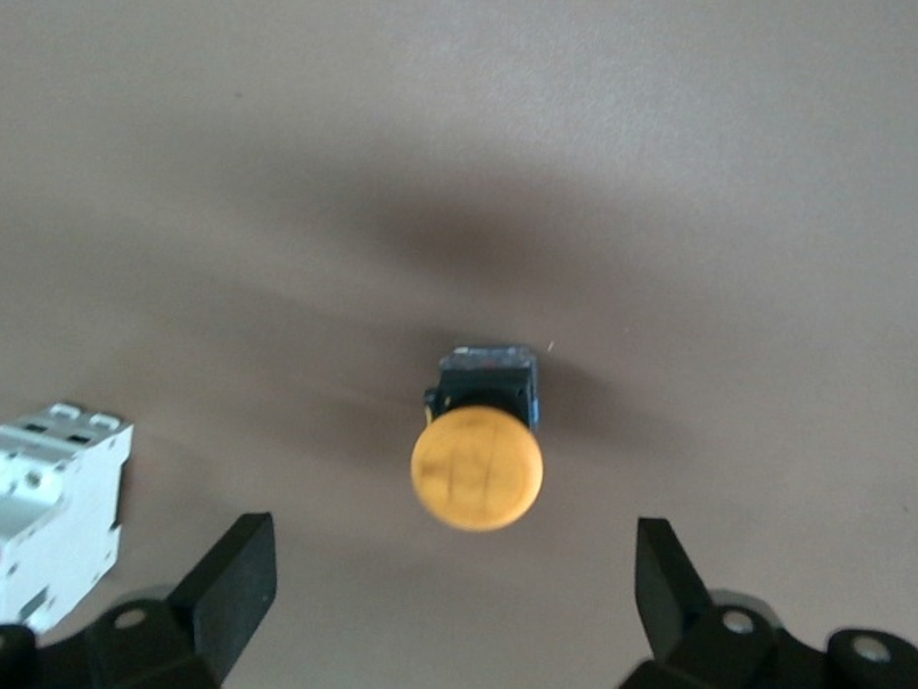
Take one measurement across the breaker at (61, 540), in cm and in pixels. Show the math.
Actual size ≈ 8.7 cm
Edges: (61, 403), (61, 619)
Size in pixels = 619 − 403 = 216 px
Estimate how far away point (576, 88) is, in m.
0.226
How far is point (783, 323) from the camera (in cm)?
24.6
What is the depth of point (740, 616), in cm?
10.4
